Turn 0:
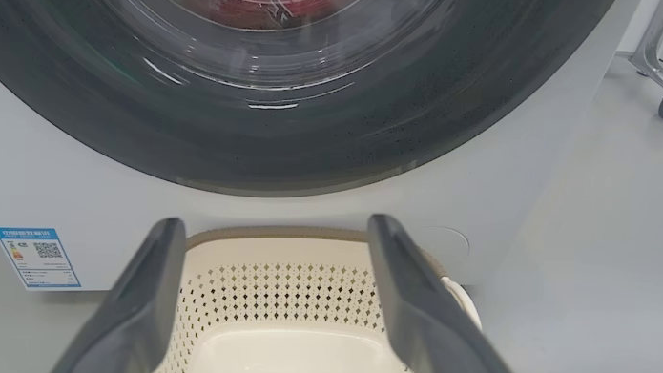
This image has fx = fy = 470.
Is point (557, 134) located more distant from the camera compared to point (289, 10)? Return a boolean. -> True
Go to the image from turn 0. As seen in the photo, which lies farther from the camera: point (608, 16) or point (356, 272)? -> point (356, 272)
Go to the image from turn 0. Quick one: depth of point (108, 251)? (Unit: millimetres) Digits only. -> 451
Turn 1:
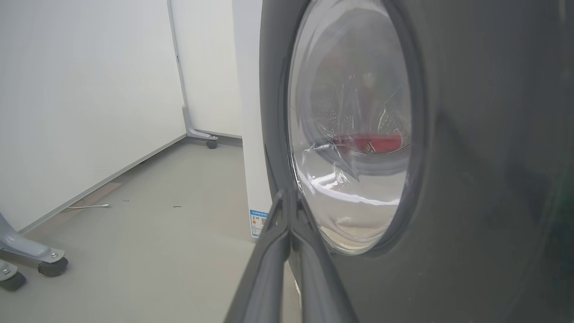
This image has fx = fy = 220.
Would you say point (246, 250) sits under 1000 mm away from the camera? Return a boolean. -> True
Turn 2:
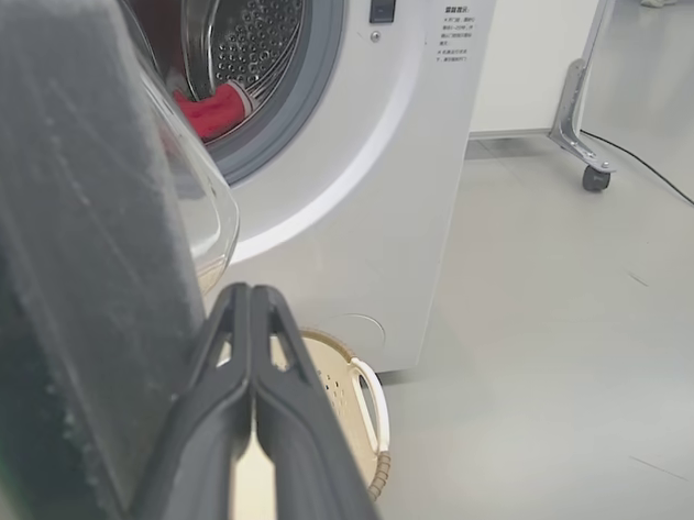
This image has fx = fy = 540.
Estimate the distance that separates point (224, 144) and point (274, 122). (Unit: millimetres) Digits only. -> 54
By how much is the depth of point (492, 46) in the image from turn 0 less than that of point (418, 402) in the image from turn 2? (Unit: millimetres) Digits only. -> 436
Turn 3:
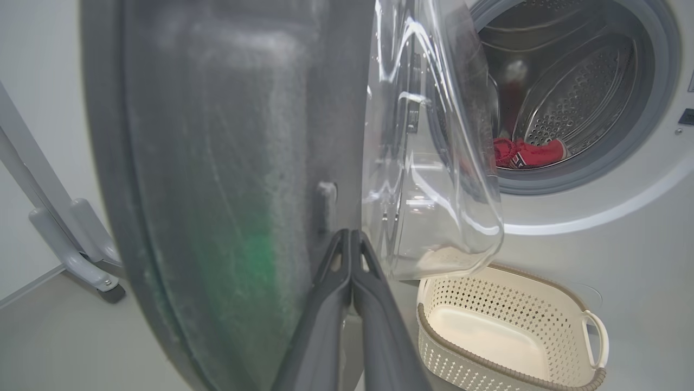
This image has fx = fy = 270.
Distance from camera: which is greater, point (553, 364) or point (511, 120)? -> point (511, 120)
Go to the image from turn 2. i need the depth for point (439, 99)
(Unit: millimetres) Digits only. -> 502
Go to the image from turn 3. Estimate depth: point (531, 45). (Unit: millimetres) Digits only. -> 427
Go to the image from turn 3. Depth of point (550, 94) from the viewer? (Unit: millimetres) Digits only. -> 471
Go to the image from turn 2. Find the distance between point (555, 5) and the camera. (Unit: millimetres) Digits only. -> 1165
